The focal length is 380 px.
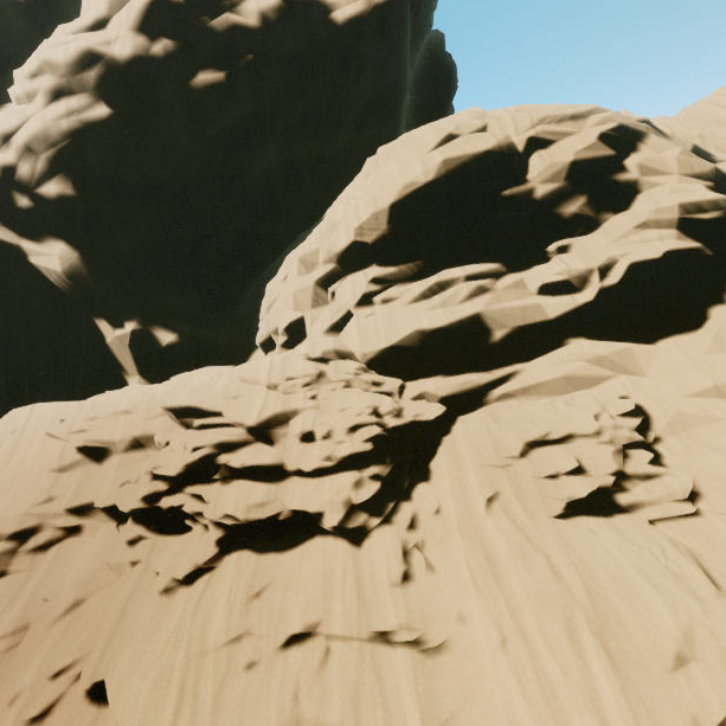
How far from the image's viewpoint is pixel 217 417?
11309 millimetres

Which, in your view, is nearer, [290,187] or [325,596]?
[325,596]

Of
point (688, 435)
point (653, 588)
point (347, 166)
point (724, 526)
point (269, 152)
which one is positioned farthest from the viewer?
point (347, 166)

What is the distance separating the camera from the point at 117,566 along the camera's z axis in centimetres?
1004

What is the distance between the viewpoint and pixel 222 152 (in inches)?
982

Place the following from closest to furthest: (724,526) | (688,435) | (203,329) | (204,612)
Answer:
(204,612) → (724,526) → (688,435) → (203,329)

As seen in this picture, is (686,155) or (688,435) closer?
(688,435)

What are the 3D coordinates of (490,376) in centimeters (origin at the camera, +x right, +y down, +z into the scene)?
(428, 44, 1261)

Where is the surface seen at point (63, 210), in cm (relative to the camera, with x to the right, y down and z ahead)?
(-1734, -884, 2220)

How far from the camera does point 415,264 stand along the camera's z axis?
14434 mm

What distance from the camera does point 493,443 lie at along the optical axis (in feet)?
34.6

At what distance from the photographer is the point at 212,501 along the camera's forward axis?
30.7ft

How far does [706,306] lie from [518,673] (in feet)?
42.8

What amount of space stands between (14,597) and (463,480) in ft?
40.6

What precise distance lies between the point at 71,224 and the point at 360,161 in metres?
19.7

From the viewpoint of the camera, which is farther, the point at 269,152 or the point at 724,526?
the point at 269,152

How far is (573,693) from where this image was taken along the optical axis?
6217 millimetres

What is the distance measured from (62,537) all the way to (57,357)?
43.0 feet

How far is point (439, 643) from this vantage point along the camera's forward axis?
7020 millimetres

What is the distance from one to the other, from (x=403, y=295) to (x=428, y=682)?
11.1 meters

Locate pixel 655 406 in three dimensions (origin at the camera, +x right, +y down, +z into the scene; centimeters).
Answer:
(873, 131, 1120)

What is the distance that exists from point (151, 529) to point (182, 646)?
12.5ft

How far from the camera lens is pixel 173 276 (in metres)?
24.9
